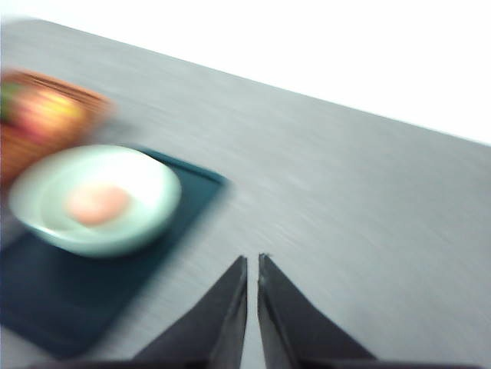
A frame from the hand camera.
For my lab report, what is the width of the bowl in cm?
Answer:
12.6 centimetres.
How distant is the bowl @ x=146, y=193 from the tray @ x=70, y=308 in cm?
Answer:
12.6 centimetres.
Guess how far the tray is from the lens. Give it in cm.
Answer:
30.2 centimetres.
